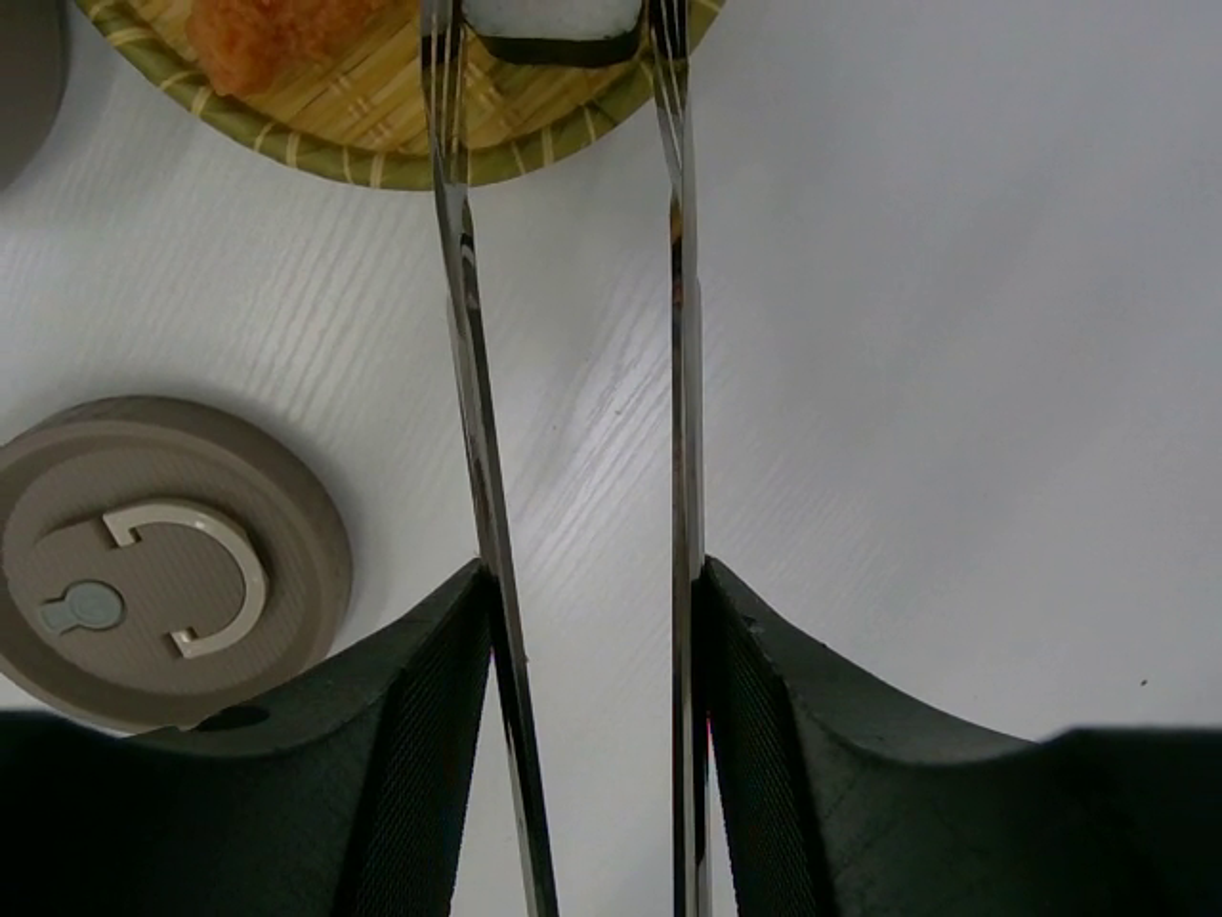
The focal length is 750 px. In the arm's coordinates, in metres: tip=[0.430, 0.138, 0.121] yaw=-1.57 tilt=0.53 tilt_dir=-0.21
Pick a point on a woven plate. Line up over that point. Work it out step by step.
Woven plate: at (346, 119)
Where the gripper would land: (558, 417)
Gap right in the image ≈ -0.054 m
Gap up in the image ≈ 0.087 m
Image right, in the arm's axes = (cos(yaw), sin(yaw)) = (cos(-1.57), sin(-1.57)) = (0.001, -1.000)
Image up, in the arm's axes = (-sin(yaw), cos(yaw)) = (1.000, 0.001)
Move = gap right × image right + gap up × image up = -0.054 × (0.001, -1.000) + 0.087 × (1.000, 0.001) = (0.087, 0.054) m
New position = tip + move = (0.430, 0.138) + (0.087, 0.054) = (0.517, 0.192) m
Distance to move = √(0.087² + 0.054²) = 0.102 m
Lined up before the move (within 0.02 m)? 0.102 ≥ 0.02, so no
